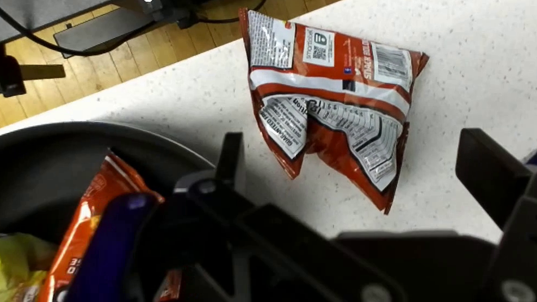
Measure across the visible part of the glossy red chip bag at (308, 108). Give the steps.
Actual size: about 11.8 cm
Edges: (251, 94), (407, 133)
Size in the image = sqrt((407 - 251)^2 + (133 - 94)^2) = 161 px
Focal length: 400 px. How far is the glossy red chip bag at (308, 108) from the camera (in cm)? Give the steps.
Distance = focal length * actual size / size in the image = 400 * 11.8 / 161 = 29.3 cm
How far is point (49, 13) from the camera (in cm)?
34.4
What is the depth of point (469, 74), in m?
0.339
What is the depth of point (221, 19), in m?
1.147
